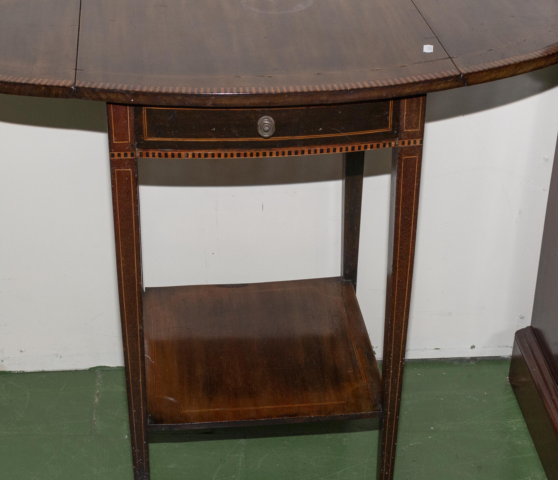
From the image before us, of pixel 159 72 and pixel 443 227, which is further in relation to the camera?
pixel 443 227

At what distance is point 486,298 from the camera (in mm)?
2366

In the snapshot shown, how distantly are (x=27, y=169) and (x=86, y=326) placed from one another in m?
0.51

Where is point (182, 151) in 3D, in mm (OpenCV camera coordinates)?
(-165, -152, 1400)

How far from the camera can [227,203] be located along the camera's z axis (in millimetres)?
2143

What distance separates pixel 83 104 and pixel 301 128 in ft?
2.62

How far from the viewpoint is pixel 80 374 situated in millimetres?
2368

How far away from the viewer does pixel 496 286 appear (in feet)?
7.70

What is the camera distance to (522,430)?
218 centimetres

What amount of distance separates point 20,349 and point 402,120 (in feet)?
4.70

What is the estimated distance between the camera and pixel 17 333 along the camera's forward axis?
2.32 meters

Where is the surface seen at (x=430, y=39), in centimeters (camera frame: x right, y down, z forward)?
(27, -35, 145)

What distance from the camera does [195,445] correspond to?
83.3 inches

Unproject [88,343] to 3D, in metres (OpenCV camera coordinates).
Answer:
(-0.55, 0.30, 2.36)

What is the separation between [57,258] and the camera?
2.21m

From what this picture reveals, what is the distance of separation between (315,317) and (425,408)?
0.44m

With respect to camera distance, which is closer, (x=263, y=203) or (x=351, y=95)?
(x=351, y=95)

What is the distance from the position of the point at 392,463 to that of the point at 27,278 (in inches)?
43.6

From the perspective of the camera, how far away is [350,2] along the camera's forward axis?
164 cm

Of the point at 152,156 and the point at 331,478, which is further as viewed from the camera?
the point at 331,478

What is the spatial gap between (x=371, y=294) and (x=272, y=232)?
1.17ft

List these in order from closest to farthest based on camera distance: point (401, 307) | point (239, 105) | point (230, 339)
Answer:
point (239, 105) < point (401, 307) < point (230, 339)

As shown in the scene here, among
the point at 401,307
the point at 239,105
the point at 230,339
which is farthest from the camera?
the point at 230,339
